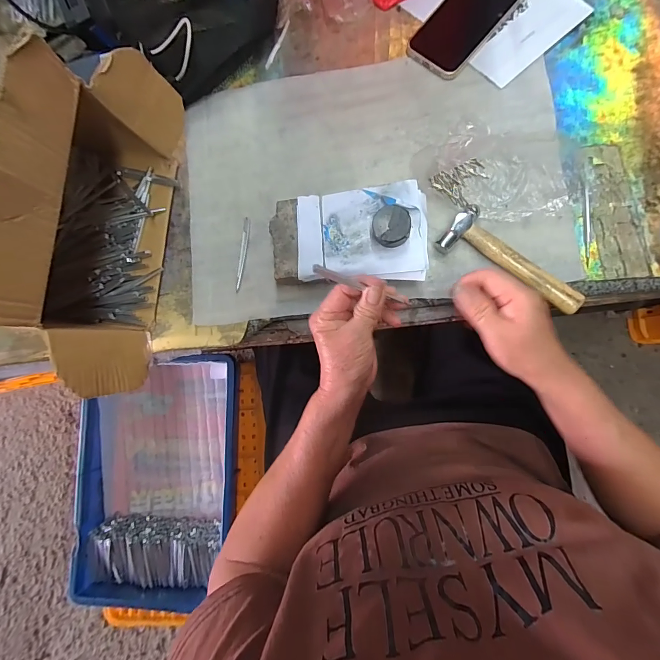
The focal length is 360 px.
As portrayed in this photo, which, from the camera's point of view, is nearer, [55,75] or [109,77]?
[55,75]

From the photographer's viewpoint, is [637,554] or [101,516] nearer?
[637,554]

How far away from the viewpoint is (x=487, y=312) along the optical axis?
0.300 metres

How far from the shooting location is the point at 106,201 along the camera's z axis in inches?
18.02

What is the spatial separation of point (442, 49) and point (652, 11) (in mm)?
236

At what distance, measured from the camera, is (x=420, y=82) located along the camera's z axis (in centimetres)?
41.3

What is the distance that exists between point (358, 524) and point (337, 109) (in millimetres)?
442

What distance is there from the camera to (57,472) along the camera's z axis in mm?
993

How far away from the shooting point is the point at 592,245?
0.383 meters

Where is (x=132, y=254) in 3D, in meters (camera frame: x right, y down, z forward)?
(-0.241, -0.094, 0.441)

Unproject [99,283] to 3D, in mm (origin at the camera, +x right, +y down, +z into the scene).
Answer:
(-274, -56, 431)

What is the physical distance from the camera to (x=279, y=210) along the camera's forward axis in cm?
39.4

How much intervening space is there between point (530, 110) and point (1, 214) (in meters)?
0.511

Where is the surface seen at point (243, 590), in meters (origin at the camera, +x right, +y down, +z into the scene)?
(-0.066, 0.200, 0.288)

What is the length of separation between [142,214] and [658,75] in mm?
615

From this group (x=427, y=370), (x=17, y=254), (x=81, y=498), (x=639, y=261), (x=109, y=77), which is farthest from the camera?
(x=81, y=498)

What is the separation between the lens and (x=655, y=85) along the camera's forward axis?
1.242ft

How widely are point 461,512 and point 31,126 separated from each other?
0.433m

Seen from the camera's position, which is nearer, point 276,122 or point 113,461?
point 276,122

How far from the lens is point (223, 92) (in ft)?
1.476

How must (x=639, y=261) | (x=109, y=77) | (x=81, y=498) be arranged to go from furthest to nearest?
(x=81, y=498), (x=639, y=261), (x=109, y=77)

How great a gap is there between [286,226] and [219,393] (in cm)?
42.0

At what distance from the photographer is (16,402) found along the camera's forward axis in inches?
40.50
